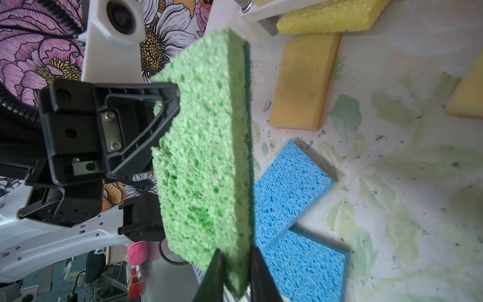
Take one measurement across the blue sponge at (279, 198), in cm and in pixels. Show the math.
True span ≈ 7.4 cm
Endpoints: (260, 179), (299, 217)
Span in pixels = √((299 − 260)² + (217 − 179)²) = 54 px
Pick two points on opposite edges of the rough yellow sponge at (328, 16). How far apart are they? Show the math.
True span ≈ 11.8 cm
Endpoints: (280, 19), (380, 13)
Span in pixels = √((380 − 280)² + (19 − 13)²) = 100 px
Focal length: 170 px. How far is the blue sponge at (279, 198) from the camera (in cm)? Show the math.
Distance = focal length × true span ÷ span in pixels = 170 × 7.4 ÷ 54 = 23.3 cm
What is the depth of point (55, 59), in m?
0.412
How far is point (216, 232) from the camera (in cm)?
8.8
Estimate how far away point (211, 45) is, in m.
0.073
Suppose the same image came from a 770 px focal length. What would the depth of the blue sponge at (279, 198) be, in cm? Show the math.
Distance = focal length × true span ÷ span in pixels = 770 × 7.4 ÷ 54 = 105.5 cm
